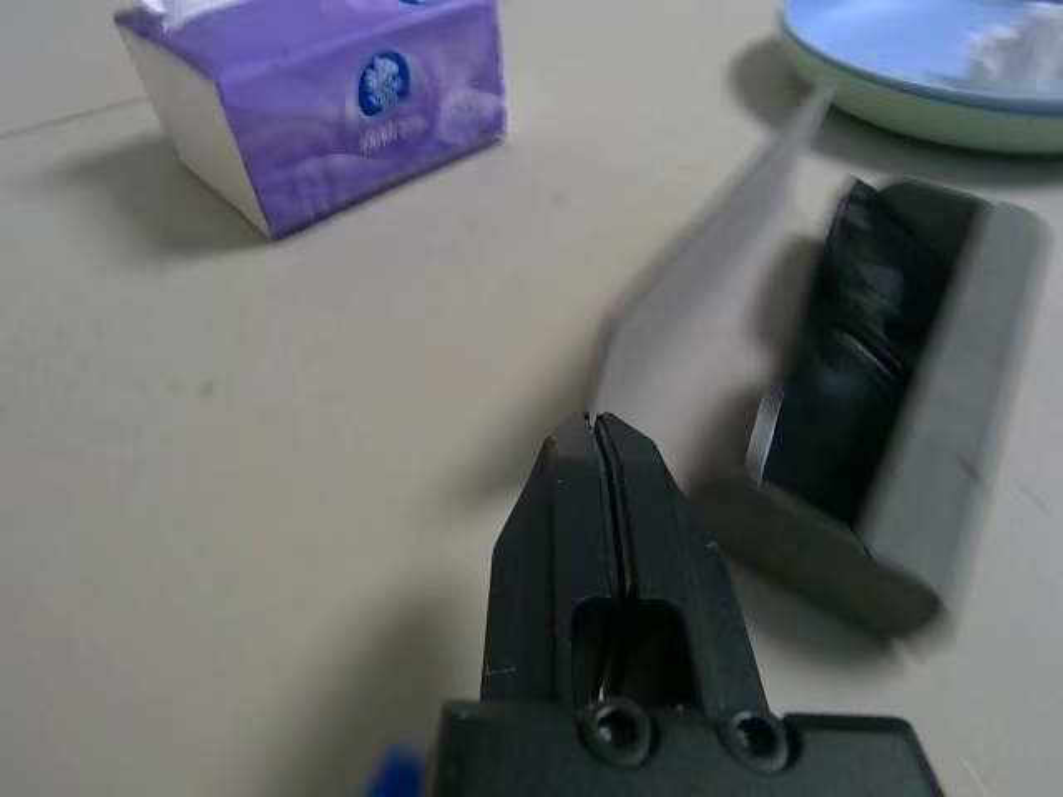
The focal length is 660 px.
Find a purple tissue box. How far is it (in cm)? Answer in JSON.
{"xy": [318, 100], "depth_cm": 22.7}
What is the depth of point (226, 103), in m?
0.207
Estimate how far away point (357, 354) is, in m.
0.212
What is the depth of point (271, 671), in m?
0.146
